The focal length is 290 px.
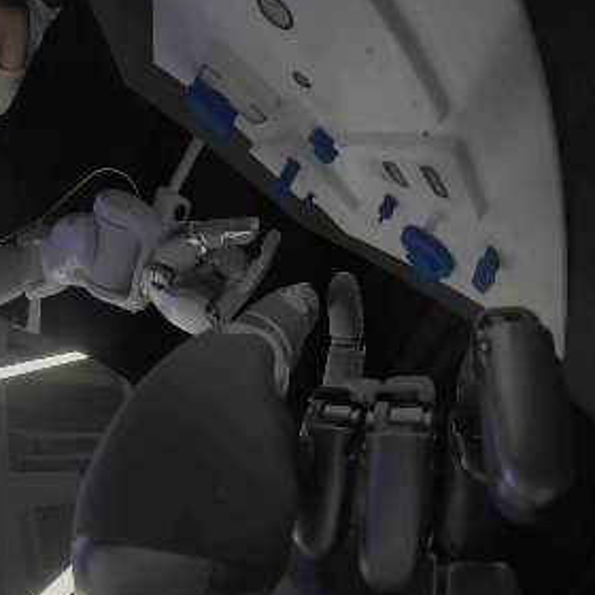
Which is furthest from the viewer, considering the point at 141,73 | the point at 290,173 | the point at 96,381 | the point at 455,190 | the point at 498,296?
the point at 96,381

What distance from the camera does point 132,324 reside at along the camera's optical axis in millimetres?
1203

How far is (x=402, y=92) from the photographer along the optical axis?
0.12m

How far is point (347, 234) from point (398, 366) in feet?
2.81

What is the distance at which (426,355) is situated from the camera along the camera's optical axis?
3.746 ft

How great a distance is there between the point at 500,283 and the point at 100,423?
2.53 meters

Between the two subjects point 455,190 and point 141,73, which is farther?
point 141,73

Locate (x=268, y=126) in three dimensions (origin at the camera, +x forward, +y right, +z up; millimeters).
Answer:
(305, -31, 155)

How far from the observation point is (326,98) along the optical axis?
6.82 inches

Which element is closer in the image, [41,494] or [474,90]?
[474,90]

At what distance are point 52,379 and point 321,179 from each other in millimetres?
2570

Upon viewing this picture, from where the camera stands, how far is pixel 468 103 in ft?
0.35

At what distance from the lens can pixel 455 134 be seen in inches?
5.17

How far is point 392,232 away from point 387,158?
0.535 ft

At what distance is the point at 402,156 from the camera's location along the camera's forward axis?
17.0 cm

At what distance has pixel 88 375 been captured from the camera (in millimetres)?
2076

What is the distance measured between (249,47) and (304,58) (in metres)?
0.06

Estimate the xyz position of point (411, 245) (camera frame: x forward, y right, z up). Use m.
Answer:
(0.282, 0.116, 0.045)

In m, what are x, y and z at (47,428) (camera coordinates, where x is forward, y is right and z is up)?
(1.489, -1.821, -0.693)

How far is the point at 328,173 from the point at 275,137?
77 mm

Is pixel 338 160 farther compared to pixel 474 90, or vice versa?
pixel 338 160

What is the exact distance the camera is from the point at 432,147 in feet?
0.47

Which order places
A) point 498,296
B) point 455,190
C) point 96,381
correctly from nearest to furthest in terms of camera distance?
point 455,190, point 498,296, point 96,381
